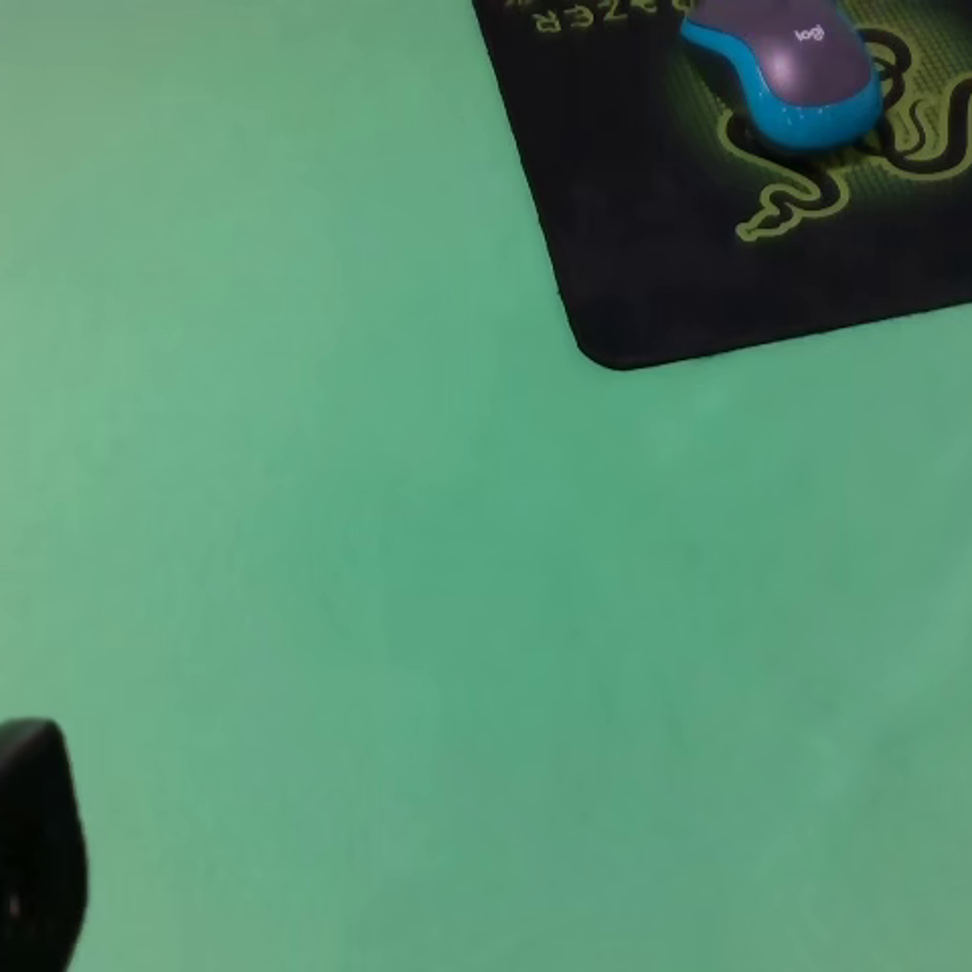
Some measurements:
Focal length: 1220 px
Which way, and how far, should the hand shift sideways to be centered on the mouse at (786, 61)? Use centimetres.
9.5 centimetres right to line up with the mouse at (786, 61).
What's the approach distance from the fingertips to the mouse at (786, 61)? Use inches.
Around 15.9 inches to go.
